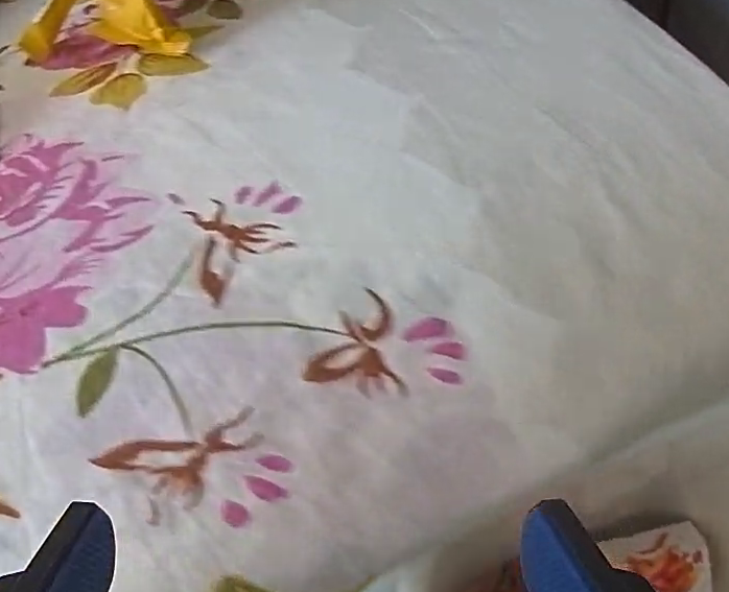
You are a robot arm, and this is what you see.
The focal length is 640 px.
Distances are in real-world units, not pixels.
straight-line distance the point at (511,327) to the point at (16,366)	0.177 m.
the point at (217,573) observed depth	0.167 m.
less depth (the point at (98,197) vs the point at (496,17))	The point at (98,197).
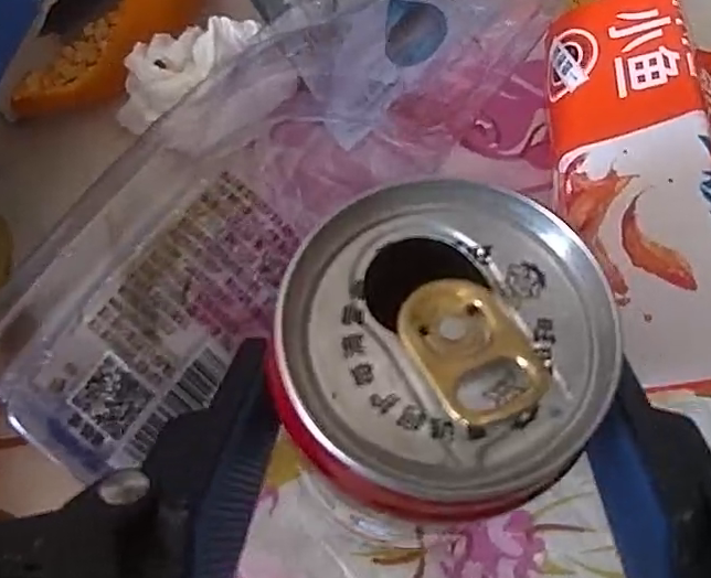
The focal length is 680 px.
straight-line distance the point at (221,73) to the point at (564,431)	0.113 m.
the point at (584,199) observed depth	0.159 m.
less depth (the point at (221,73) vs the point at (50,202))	The point at (221,73).
